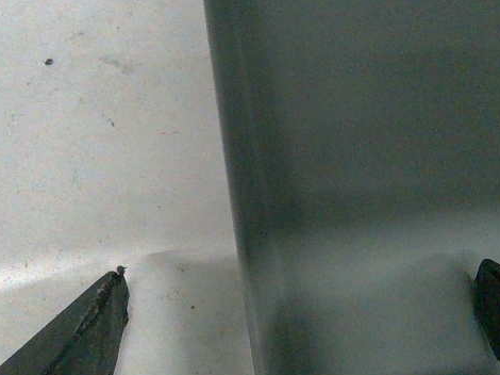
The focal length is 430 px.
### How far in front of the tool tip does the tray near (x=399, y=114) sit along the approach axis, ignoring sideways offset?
about 4.3 cm

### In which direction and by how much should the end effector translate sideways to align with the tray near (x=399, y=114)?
right 3.3 cm

